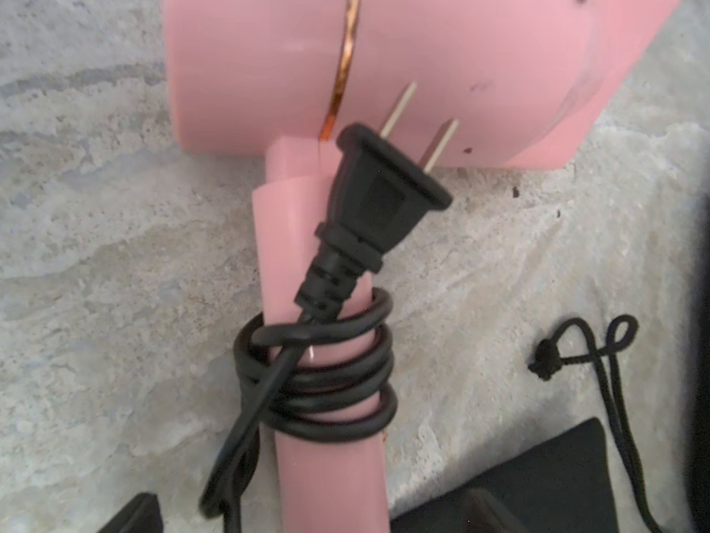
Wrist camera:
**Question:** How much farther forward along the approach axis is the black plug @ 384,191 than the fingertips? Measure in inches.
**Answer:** 0.8 in

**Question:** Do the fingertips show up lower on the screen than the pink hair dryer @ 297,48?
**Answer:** Yes

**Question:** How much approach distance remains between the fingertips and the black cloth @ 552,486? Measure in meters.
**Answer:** 0.040 m

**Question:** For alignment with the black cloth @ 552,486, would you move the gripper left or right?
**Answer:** Right

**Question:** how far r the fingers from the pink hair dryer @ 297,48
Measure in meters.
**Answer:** 0.103 m

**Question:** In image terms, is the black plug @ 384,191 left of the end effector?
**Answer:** No

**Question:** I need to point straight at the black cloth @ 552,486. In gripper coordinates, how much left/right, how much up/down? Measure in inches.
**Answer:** Right: 3.9 in, down: 1.8 in

